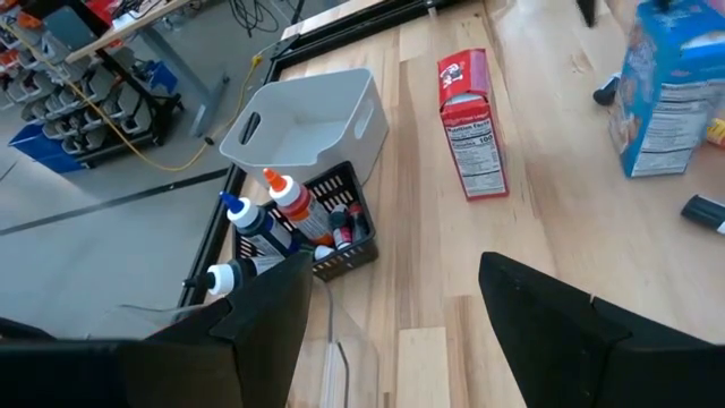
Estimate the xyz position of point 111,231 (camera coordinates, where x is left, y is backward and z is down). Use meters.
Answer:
(1.642, -2.349, 0.158)

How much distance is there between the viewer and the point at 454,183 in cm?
39.5

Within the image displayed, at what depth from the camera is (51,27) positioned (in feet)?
6.710

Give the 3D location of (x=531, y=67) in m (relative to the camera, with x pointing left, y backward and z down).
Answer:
(-0.205, -0.448, -0.172)

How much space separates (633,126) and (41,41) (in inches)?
114.41

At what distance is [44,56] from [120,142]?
2.614ft

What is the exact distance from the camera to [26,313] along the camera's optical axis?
2.181 m

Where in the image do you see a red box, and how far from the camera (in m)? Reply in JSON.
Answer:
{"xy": [470, 125], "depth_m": 0.289}

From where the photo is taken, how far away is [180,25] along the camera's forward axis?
442.6 cm

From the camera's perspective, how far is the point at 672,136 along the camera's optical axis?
271mm

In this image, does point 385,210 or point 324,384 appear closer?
point 324,384

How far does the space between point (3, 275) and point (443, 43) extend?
3.425 metres

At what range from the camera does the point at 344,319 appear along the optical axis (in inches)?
13.94

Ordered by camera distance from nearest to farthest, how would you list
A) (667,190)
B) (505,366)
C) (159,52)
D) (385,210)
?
(505,366)
(667,190)
(385,210)
(159,52)

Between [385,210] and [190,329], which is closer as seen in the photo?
[190,329]

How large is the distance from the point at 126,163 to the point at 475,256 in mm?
3229

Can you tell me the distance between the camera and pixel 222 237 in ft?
1.627

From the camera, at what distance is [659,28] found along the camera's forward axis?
0.240 m
